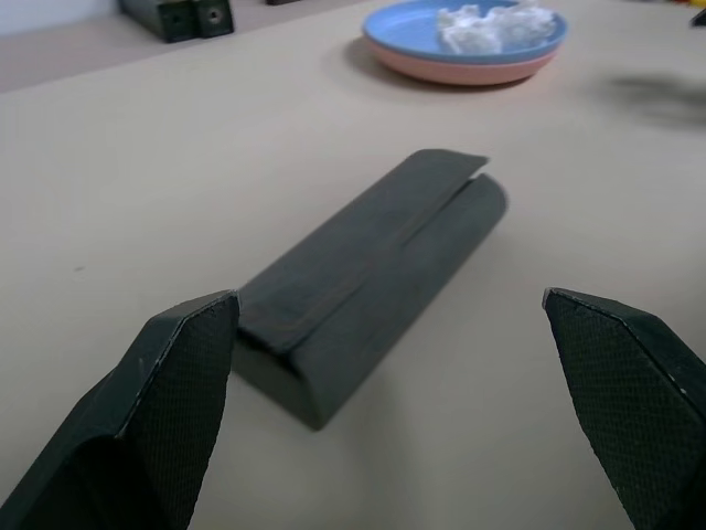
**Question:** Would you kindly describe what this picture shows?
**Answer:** Two dark gripper fingers frame a dark grey oblong case on a pale tabletop, with a blue dish holding crumpled white material stacked on a pink dish behind it and some dark blocky objects at the top left.

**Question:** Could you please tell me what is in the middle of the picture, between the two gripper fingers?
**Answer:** It is a dark grey, oblong folded case with a flap along its top.

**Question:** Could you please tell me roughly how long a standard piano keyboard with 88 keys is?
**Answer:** A standard 88-key piano keyboard is roughly 1.2 metres long, or about 4 feet.

**Question:** Work out how far the case at (370, 275) is from the camera's viewpoint. Answer in centimeters.
**Answer:** Approximately 16.6 cm.

**Question:** nearer the camera? point (314, 261) or point (482, 214)
**Answer:** Point (314, 261).

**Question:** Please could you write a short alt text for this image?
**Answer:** A gripper's view of a dark grey folded case on a pale table, with stacked blue and pink dishes in the background.

